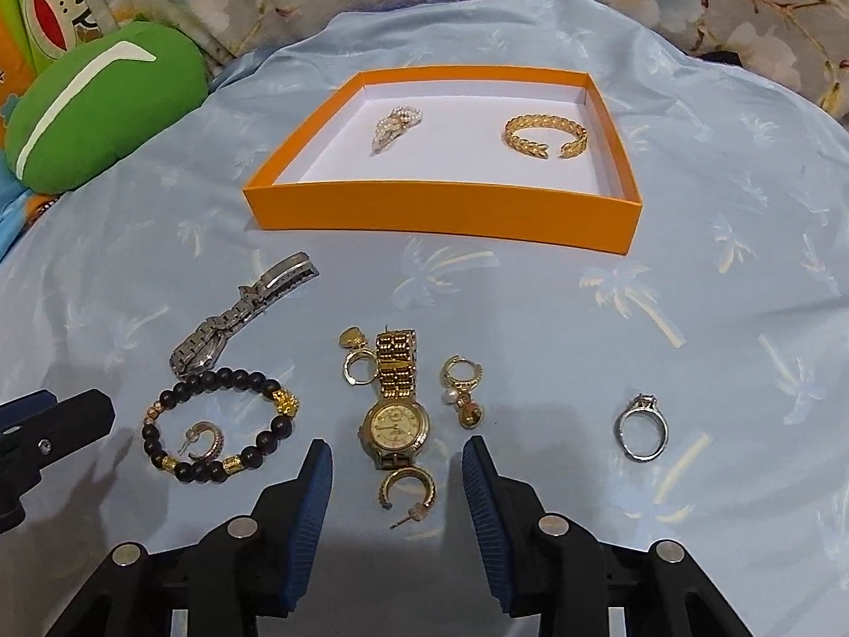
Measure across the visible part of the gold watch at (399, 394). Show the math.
Actual size ≈ 5.2 cm
Edge pixels: (386, 469), (412, 329)
Size in the image = √((412 - 386)² + (469 - 329)²) = 142 px
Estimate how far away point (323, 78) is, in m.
0.373
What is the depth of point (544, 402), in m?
0.137
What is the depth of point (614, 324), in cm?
15.0
